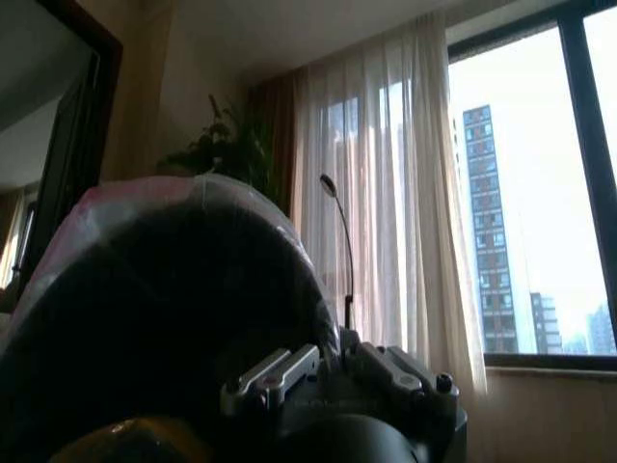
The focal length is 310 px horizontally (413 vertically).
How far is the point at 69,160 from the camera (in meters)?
1.941

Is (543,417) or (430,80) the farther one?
(430,80)

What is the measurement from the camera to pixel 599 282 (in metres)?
1.763

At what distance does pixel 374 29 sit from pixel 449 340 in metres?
1.743

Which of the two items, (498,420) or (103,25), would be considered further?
(103,25)

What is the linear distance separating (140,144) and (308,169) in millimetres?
1200

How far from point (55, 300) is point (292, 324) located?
148mm

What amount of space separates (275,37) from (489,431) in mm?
2422

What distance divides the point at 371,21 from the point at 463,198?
1169mm

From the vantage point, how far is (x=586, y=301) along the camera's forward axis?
177.0 cm

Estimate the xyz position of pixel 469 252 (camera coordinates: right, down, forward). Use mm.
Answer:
(985, 66, 1950)

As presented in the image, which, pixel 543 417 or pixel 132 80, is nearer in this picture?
pixel 543 417

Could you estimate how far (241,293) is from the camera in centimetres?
22.5

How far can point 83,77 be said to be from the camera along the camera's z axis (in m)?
2.102

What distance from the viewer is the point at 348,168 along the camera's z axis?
2395mm

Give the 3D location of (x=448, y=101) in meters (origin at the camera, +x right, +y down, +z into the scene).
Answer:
(0.938, -0.698, 2.129)

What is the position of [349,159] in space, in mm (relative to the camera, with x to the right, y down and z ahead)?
(293, -452, 2408)

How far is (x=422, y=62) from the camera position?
2.270m

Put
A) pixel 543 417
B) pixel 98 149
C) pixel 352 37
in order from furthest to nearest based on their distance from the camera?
pixel 352 37 → pixel 98 149 → pixel 543 417

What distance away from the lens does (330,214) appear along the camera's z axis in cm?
237.3

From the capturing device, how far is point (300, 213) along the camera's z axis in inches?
96.88

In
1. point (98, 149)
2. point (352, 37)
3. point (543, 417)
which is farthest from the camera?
point (352, 37)

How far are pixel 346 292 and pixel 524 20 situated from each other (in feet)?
6.351
